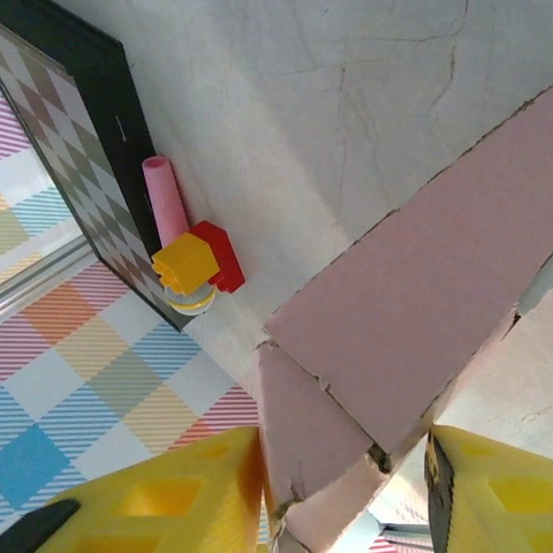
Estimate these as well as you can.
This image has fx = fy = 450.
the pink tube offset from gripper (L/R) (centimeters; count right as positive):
-15.0
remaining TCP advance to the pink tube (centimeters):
31.5
